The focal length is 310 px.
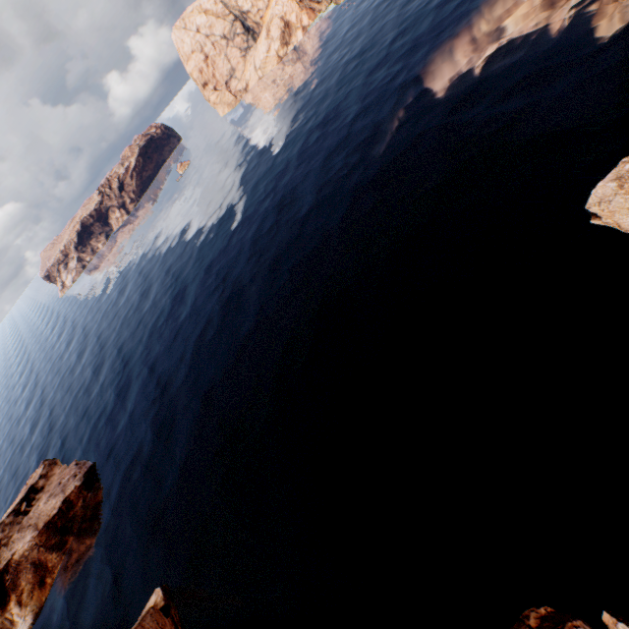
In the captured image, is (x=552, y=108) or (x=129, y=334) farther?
(x=129, y=334)

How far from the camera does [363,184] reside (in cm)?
4109

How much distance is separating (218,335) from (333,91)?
54.3 meters

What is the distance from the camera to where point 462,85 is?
38.2 meters

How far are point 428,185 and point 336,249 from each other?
11987 millimetres

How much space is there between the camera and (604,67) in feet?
89.1

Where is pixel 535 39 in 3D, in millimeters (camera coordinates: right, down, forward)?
(24029, -29915, 34250)

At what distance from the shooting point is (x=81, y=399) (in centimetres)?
6756

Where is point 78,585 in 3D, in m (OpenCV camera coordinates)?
(-28.09, 32.18, 37.38)

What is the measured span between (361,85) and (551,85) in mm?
35973

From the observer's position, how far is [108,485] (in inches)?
1734

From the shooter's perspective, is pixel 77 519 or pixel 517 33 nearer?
pixel 517 33

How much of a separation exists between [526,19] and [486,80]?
9312mm

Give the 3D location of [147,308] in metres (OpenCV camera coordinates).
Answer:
(-36.78, -1.41, 69.44)

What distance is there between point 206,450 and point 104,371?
45.8m

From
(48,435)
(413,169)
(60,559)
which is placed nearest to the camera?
(413,169)

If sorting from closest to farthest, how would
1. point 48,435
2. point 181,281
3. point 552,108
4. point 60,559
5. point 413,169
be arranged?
point 552,108
point 413,169
point 60,559
point 181,281
point 48,435

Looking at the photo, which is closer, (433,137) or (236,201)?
(433,137)

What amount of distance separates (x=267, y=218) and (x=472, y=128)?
32.3 meters

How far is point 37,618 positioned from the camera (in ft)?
128

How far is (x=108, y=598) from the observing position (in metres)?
33.2

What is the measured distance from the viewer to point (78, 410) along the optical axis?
215 feet

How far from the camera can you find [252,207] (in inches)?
2379
